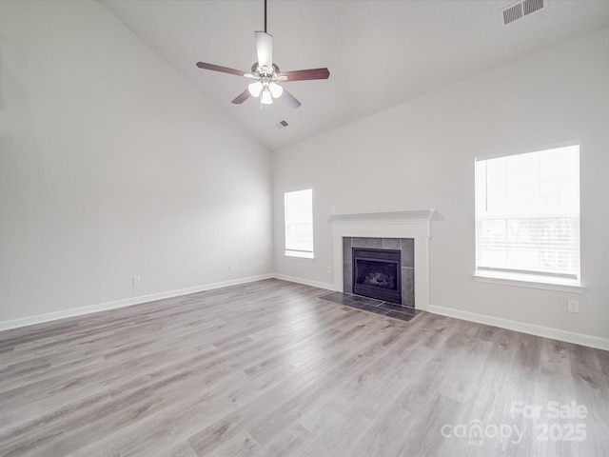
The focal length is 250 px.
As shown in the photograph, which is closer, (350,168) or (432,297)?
(432,297)

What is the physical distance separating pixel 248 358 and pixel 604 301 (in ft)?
11.8

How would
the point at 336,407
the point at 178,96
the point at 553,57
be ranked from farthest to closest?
the point at 178,96
the point at 553,57
the point at 336,407

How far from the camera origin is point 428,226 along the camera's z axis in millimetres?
3662

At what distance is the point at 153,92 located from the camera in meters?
4.48

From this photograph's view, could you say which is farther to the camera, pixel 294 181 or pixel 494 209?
pixel 294 181

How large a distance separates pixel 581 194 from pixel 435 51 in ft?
7.43

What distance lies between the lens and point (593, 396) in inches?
72.8

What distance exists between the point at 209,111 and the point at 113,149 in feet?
6.36

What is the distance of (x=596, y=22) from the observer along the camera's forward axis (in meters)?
2.45

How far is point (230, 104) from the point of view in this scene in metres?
5.06

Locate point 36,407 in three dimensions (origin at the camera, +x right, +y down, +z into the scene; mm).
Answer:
(-1965, 1316, 1843)

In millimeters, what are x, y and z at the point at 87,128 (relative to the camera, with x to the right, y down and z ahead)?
(-3320, -1533, 3836)

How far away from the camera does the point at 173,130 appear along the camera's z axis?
15.4ft

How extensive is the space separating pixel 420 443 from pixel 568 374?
5.49 feet

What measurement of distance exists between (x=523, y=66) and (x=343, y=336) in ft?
12.3

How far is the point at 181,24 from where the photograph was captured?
3822mm

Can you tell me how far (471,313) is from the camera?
3.30 meters

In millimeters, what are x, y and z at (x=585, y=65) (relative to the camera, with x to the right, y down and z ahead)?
(2890, -1677, 2582)

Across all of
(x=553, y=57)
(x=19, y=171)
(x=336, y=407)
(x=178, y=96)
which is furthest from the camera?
(x=178, y=96)

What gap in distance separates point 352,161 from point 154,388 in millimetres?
4211

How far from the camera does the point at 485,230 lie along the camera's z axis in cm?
328
